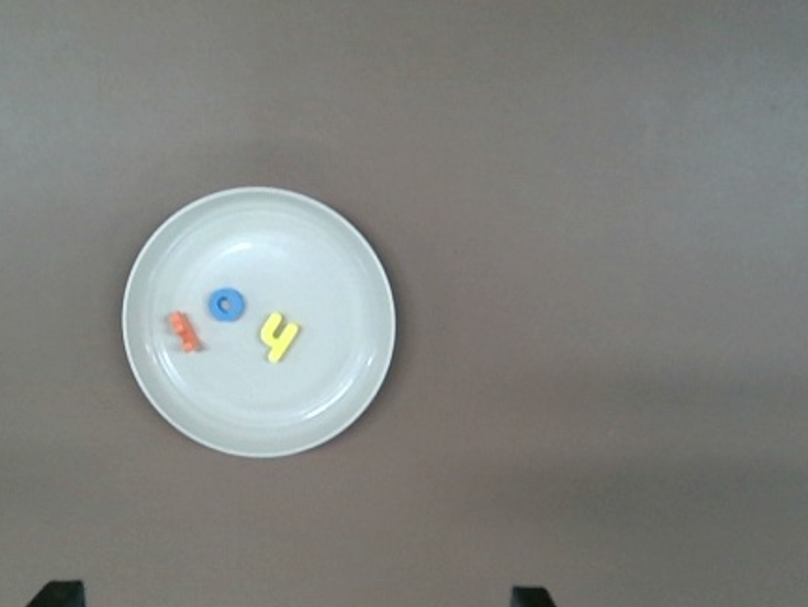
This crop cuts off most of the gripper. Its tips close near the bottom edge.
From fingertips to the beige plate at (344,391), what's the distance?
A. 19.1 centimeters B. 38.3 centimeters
B
